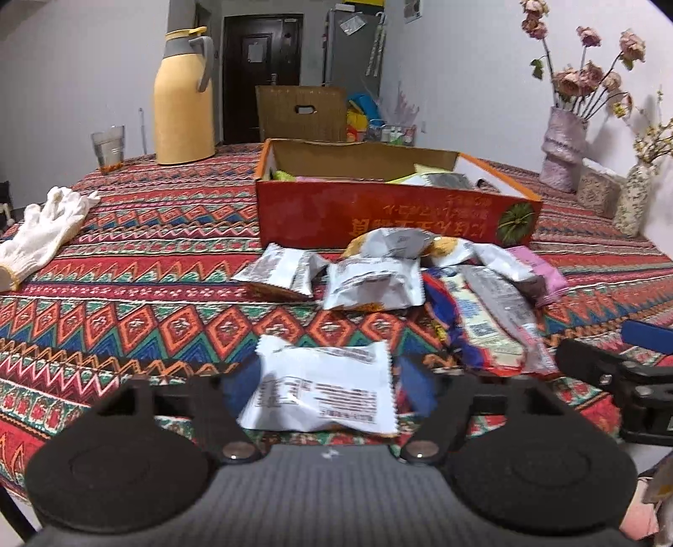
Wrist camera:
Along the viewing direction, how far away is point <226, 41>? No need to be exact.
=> Around 3.5 meters.
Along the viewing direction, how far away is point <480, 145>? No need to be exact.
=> Around 1.3 meters.
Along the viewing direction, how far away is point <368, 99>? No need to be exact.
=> Around 2.5 meters.
